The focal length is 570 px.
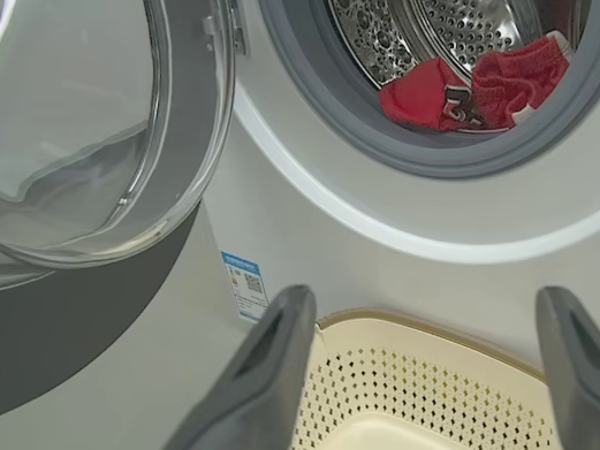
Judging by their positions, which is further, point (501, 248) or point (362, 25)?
point (362, 25)

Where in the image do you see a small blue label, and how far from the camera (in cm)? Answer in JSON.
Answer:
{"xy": [241, 281], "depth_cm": 69.3}

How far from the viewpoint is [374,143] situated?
1.628 feet

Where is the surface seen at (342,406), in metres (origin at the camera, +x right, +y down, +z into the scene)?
(0.044, 0.189, 0.585)

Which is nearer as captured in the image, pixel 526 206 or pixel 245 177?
pixel 526 206

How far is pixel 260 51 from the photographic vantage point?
20.59 inches

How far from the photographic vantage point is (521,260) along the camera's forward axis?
1.415 feet

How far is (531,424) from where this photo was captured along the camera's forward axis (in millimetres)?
472

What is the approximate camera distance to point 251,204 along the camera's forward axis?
0.608 metres

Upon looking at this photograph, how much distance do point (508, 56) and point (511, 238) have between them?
15.0cm

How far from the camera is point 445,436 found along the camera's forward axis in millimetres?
547

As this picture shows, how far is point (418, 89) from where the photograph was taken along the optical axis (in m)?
0.505

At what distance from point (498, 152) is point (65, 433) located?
556 mm

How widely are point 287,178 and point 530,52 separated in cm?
24.8

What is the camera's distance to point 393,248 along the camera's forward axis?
1.683 feet

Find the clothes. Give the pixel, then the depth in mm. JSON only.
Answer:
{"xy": [466, 94], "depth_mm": 489}

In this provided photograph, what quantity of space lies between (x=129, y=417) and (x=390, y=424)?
0.974ft

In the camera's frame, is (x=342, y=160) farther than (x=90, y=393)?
No

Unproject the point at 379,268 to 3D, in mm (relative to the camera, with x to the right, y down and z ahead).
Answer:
(76, 41, 537)
